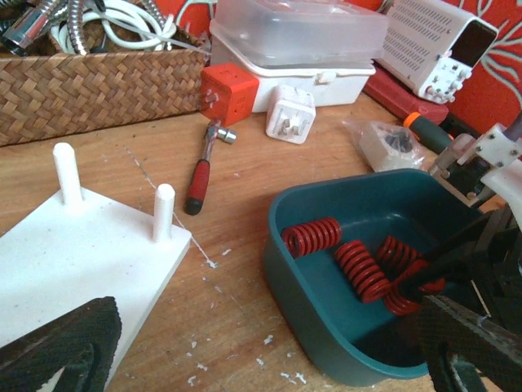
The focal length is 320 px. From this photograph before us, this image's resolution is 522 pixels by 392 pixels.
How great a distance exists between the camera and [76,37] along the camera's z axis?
0.304 meters

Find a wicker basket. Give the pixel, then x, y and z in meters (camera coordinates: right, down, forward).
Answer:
(91,91), at (-0.176, -0.109, 0.315)

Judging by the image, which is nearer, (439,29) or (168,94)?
(168,94)

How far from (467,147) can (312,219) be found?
0.152m

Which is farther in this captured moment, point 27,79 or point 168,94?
point 168,94

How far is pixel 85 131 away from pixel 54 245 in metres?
0.154

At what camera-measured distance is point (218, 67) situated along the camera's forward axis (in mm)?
419

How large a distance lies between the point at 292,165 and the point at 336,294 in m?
0.185

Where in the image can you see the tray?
(302,287)

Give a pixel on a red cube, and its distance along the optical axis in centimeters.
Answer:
(230, 91), 39.3 centimeters

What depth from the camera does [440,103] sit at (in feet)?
2.024

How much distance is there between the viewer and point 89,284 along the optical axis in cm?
22.2

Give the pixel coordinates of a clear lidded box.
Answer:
[298, 41]

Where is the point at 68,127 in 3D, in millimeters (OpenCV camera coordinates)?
(-204, -74, 324)

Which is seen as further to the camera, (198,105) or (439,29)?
(439,29)

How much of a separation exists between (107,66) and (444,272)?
349mm

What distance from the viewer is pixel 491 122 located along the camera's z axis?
24.66 inches

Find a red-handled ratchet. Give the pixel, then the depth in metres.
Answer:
(200, 175), 0.323 metres

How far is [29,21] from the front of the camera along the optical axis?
0.283 metres

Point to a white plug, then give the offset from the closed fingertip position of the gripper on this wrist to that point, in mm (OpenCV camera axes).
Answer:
(290, 113), offset (30, -146, 321)

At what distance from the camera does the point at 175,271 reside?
0.264m

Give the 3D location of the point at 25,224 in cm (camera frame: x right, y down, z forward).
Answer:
(-18.4, 1.8, 24.0)

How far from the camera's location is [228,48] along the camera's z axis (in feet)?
1.486
